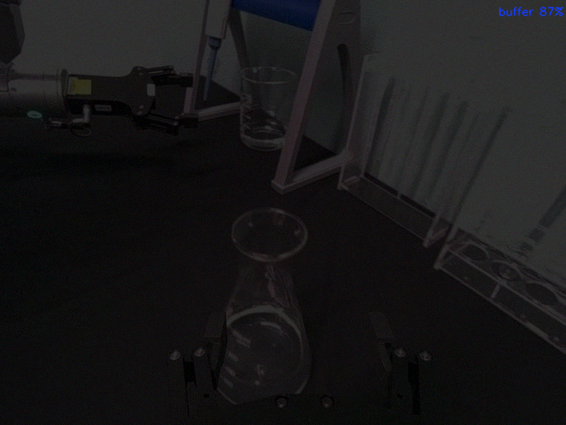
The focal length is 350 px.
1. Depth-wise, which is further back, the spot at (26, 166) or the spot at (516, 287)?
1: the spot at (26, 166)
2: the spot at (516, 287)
1
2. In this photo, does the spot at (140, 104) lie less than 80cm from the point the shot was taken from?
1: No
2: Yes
2
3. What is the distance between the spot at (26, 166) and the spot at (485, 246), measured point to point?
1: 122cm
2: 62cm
2
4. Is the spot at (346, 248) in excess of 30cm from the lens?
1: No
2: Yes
2
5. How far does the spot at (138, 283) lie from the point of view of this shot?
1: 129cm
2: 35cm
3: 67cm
2
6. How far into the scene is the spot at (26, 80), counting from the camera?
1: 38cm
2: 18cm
1
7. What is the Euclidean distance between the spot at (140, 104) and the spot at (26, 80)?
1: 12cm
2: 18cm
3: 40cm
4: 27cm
1
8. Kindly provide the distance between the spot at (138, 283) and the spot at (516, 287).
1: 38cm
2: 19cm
1
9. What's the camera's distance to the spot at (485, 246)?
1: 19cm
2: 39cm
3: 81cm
2
